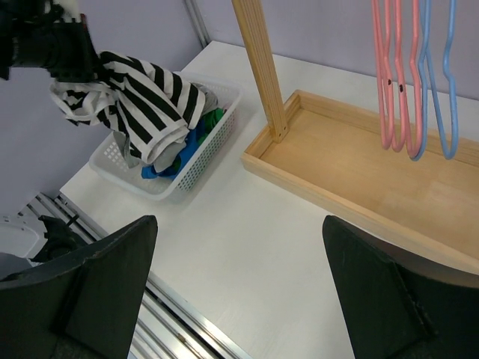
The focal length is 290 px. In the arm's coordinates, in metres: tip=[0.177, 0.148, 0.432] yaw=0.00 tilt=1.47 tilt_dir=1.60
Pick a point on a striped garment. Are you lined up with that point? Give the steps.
Striped garment: pixel (144, 101)
Going straight down, the gripper lands at: (303, 331)
Gap right in the picture ≈ -0.221 m
Gap up in the picture ≈ 0.347 m
Picture right, in the arm's axes = (cos(yaw), sin(yaw)) = (cos(0.00), sin(0.00)) = (1.000, 0.000)
Picture up, in the arm's axes = (-sin(yaw), cos(yaw)) = (0.000, 1.000)
Move = gap right × picture right + gap up × picture up = -0.221 × (1.000, 0.000) + 0.347 × (0.000, 1.000) = (-0.221, 0.347) m
New position = tip + move = (0.177, 0.148) + (-0.221, 0.347) = (-0.044, 0.495) m
Length of the move = √((-0.221)² + 0.347²) = 0.411 m
Lined up (within 0.02 m)? 0.411 ≥ 0.02, so no
